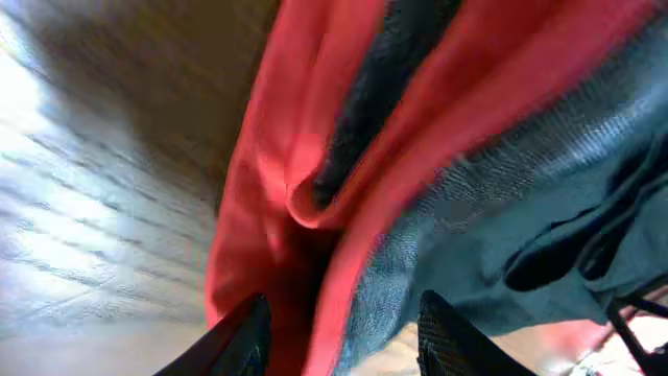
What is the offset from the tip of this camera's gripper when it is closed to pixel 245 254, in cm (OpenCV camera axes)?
(-2.7, -1.4, 0.8)

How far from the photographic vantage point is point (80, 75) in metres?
0.064

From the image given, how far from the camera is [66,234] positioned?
8.1cm

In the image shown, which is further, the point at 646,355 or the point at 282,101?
the point at 646,355

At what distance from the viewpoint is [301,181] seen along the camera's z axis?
94 mm

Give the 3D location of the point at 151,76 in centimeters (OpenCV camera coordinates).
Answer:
(-3.8, -2.3, 6.9)

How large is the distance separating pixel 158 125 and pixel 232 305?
6.2cm

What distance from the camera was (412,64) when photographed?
8.9 cm

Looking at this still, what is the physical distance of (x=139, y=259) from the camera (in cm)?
9.3

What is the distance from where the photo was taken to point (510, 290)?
190 millimetres

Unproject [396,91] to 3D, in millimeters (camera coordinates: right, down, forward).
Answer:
(16, -27, 93)

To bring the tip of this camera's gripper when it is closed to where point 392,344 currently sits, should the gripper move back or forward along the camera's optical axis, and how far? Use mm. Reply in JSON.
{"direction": "forward", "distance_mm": 106}

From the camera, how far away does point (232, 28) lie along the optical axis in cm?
7.1

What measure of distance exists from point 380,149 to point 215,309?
2.81 inches

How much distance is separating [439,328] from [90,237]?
8.6 centimetres

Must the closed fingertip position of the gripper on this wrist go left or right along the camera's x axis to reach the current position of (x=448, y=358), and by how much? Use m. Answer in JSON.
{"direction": "right", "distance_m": 0.024}

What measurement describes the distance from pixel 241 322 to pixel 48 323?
63mm

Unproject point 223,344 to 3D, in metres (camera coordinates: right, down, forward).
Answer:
(-0.021, 0.030, 0.064)

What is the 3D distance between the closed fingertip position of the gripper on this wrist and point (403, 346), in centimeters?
13.9

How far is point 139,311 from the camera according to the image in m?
0.104

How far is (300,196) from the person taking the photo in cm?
9.7

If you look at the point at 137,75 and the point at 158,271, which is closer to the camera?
the point at 137,75

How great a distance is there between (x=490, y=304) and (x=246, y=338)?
16.4cm

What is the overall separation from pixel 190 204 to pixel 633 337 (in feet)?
1.222

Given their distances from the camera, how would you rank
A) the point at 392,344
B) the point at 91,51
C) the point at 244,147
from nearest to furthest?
the point at 91,51 < the point at 244,147 < the point at 392,344

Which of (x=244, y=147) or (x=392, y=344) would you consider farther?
(x=392, y=344)

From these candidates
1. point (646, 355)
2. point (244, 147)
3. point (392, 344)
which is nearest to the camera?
point (244, 147)
